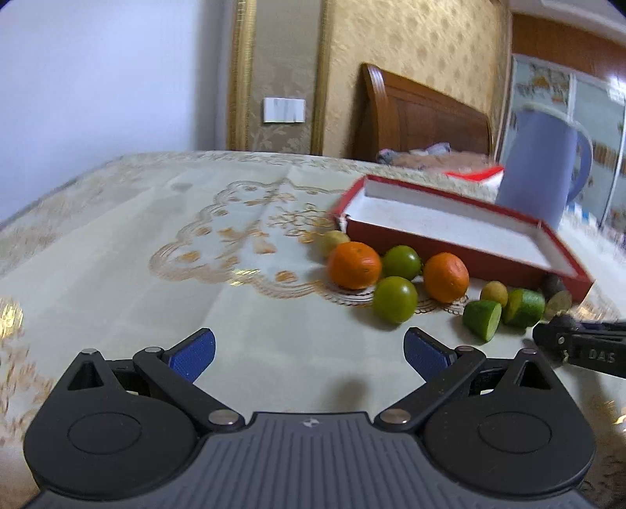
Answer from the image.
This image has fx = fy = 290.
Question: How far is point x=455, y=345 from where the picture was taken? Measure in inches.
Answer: The camera sees point x=455, y=345 at a depth of 7.6 inches.

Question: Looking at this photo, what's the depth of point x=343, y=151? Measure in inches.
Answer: Point x=343, y=151 appears at a camera distance of 49.5 inches.

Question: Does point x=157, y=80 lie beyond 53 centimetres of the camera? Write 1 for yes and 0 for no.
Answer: 1

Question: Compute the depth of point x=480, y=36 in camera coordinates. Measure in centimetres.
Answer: The z-distance from the camera to point x=480, y=36 is 159.3 centimetres.

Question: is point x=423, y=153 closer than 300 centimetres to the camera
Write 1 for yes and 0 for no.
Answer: 1

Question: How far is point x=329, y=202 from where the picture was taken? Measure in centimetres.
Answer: The distance between the lens and point x=329, y=202 is 41.0 centimetres.

